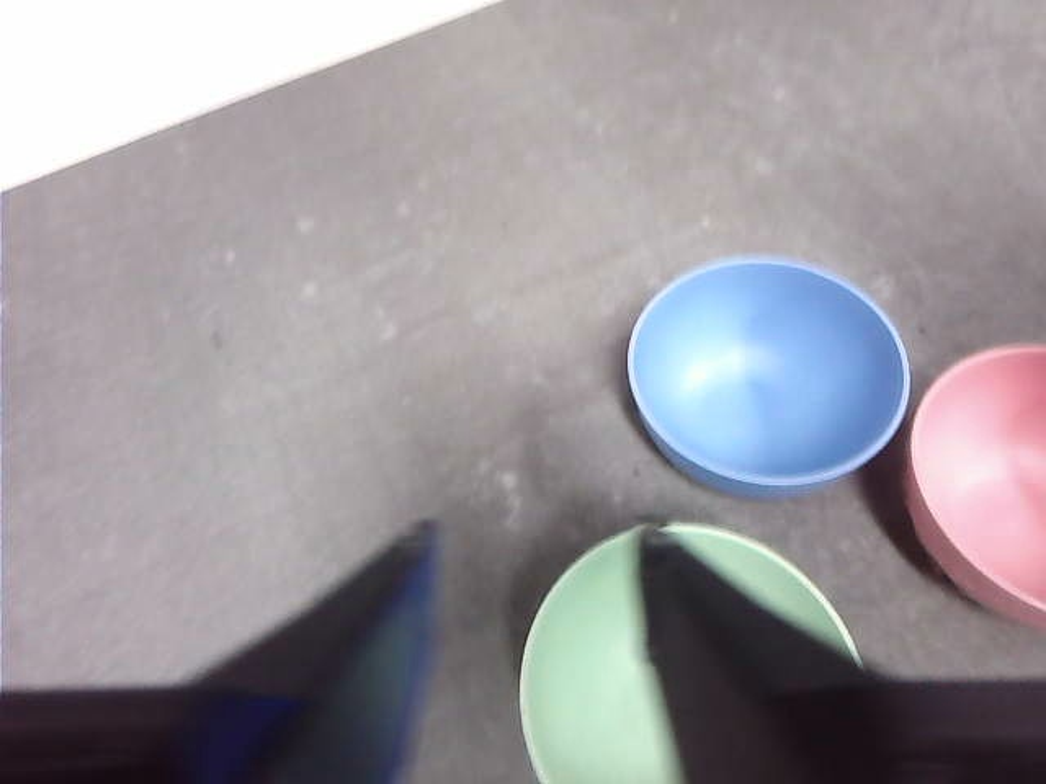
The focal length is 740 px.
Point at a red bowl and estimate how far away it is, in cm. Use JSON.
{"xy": [991, 474], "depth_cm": 43.8}
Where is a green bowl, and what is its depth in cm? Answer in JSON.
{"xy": [605, 685], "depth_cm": 38.4}
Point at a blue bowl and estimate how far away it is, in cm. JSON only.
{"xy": [768, 373], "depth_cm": 48.2}
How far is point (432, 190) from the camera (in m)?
0.642
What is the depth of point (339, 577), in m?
0.454
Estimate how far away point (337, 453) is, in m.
0.504
